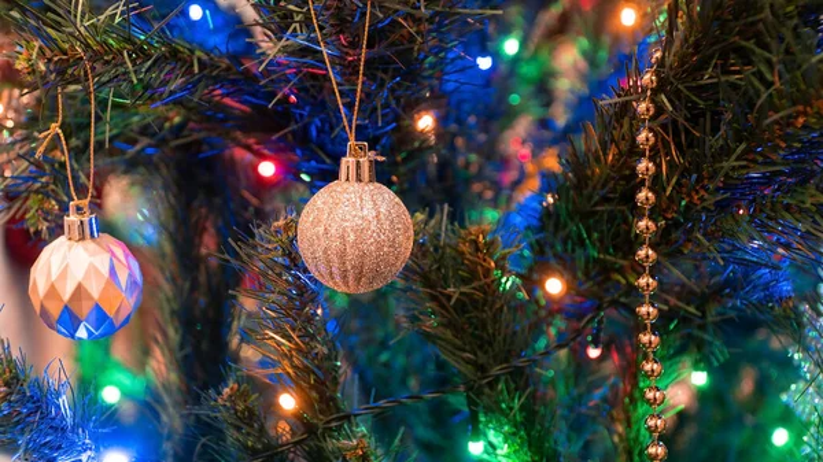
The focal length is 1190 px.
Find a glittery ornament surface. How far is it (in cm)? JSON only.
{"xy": [355, 236], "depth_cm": 48.8}
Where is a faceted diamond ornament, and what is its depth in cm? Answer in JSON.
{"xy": [85, 284], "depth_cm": 52.9}
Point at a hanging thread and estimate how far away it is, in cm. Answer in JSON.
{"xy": [65, 144], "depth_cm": 54.0}
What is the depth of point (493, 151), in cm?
67.1
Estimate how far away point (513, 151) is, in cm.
67.0
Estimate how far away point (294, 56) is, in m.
0.541
